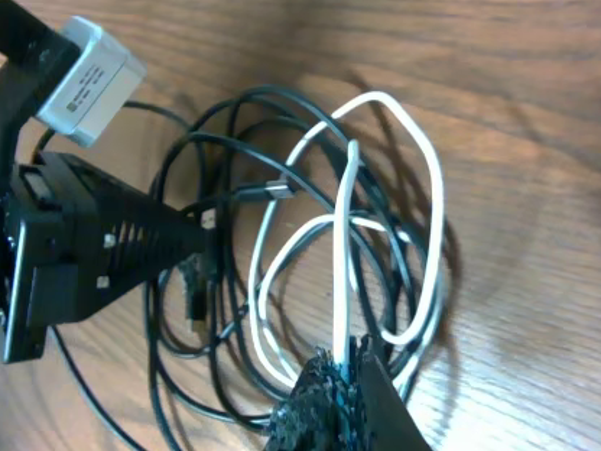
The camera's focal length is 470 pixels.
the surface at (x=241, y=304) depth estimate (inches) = 10.7
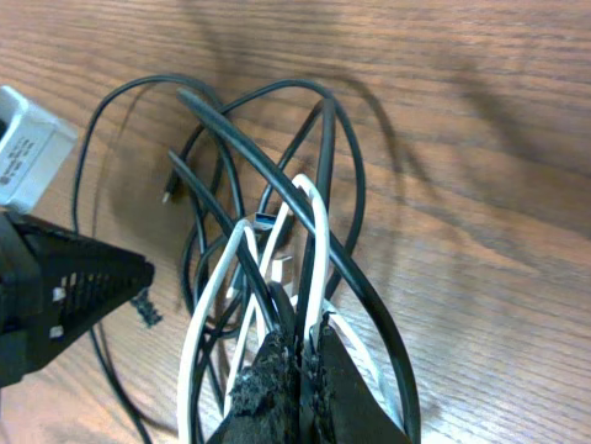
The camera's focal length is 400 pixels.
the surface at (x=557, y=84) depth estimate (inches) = 7.2
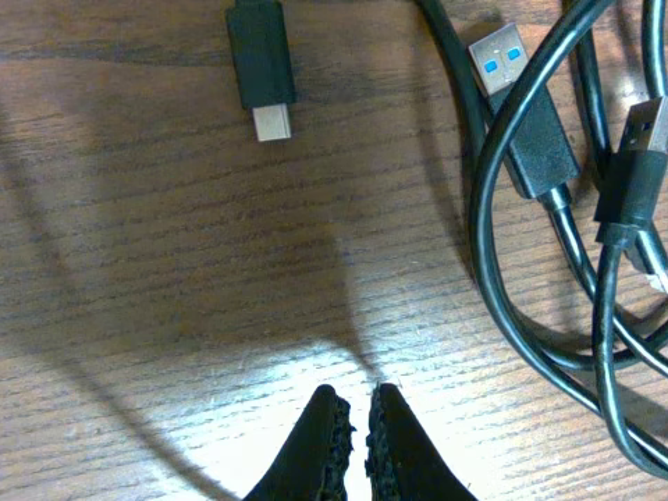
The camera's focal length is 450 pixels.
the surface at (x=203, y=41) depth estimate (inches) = 3.9
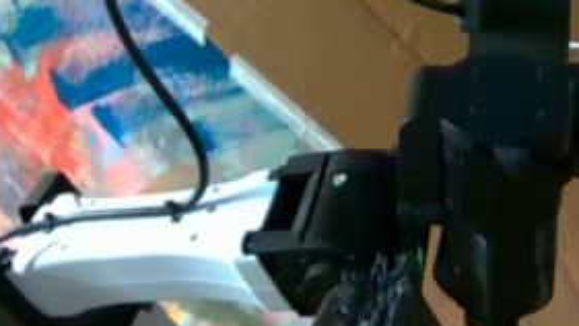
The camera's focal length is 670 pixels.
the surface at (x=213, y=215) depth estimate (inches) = 14.6
